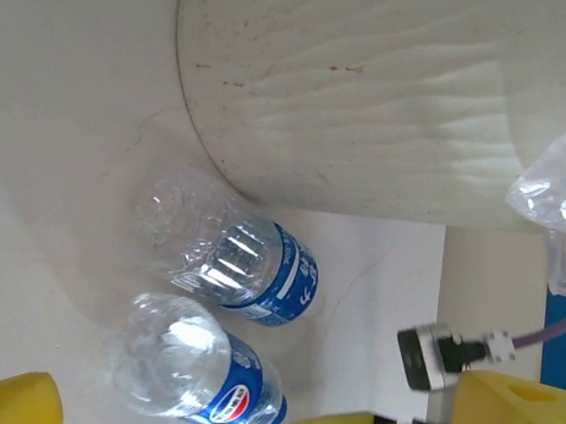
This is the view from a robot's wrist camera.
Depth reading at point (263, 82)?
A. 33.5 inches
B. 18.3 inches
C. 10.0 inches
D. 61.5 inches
C
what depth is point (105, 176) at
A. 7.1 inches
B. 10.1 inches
B
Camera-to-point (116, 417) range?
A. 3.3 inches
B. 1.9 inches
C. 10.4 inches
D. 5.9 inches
C
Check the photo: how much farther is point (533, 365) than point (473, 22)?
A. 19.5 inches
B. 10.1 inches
A
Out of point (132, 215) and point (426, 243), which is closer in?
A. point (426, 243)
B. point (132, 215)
B
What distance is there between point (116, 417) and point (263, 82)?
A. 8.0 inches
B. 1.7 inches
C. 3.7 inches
A
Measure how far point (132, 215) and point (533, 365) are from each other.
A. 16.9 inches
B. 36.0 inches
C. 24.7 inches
C
